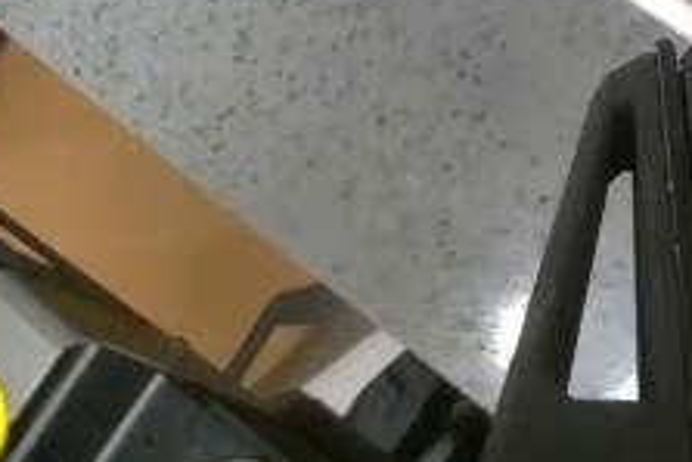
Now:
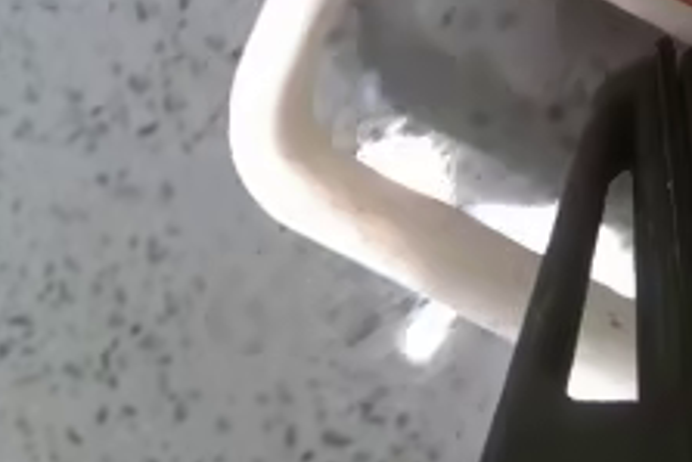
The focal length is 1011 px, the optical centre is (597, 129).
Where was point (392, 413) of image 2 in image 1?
[498, 41]
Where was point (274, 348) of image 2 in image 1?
[445, 1]
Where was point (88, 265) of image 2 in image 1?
out of view
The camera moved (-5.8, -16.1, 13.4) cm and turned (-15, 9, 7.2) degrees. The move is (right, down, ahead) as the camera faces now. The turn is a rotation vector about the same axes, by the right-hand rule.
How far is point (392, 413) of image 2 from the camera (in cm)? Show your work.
In image 1: (498, 41)
Lens distortion: small
Without the rotation = (498, 41) rotated by (15, -9, -7.2) degrees = (293, -220)
Disparity in y = -220 − 413 = -633 px
Pixels from centre = -220 − 129 = -349 px
Depth = (focal length × move down − pixels from centre × move ahead) ÷ disparity = (1011 × (-16.1) − (-349) × 13.4) ÷ (-633) = (-16277.1 − (-4676.6)) ÷ (-633) = -11600.5 ÷ (-633) = 18.3 cm
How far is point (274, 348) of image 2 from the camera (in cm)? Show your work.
In image 1: (445, 1)
Lens distortion: small
Without the rotation = (445, 1) rotated by (15, -9, -7.2) degrees = (225, -261)
Disparity in y = -261 − 348 = -609 px
Pixels from centre = -261 − 129 = -390 px
Depth = (focal length × move down − pixels from centre × move ahead) ÷ disparity = (1011 × (-16.1) − (-390) × 13.4) ÷ (-609) = (-16277.1 − (-5226)) ÷ (-609) = -11051.1 ÷ (-609) = 18.1 cm
